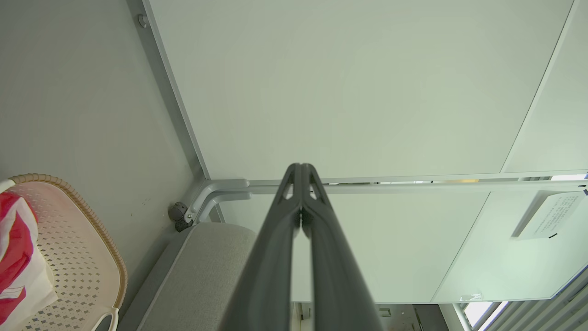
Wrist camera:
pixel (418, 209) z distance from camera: 96.8 cm
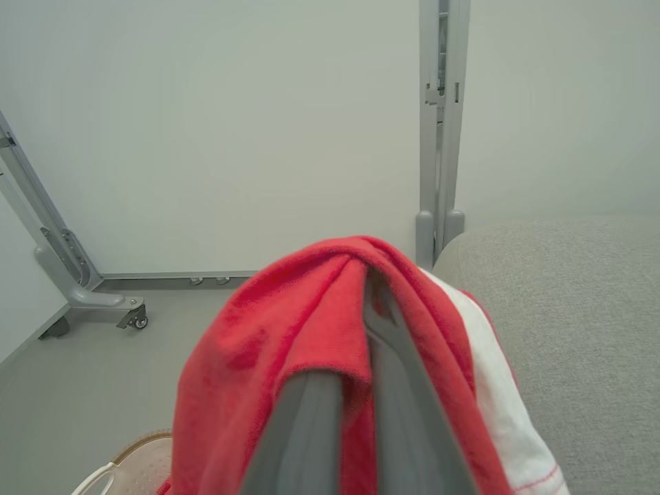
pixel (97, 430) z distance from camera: 68.8 cm
